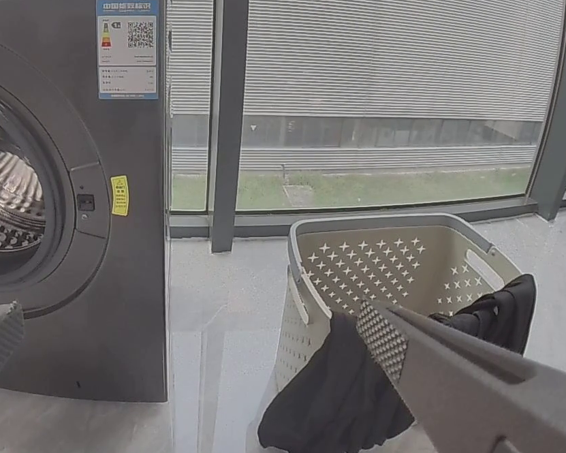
How far is the surface at (91,232) to the surface at (475,244)? Round it. -> 26 inches or so.
The surface at (91,232) — depth? Round it. -> The surface at (91,232) sits about 16 inches away.
How far is the surface at (3,38) from where the picture was taken? Round it. -> The depth is 10 inches.
What's the distance from my viewpoint to the surface at (443,268)? Round it. -> 30 inches or so.
